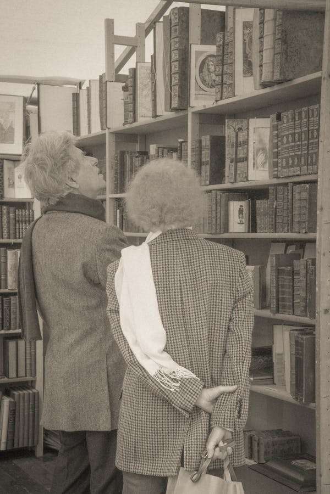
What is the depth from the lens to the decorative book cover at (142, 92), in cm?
322.1
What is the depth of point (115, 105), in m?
3.561
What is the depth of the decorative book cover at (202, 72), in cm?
275.6
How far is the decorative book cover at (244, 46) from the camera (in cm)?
249.6
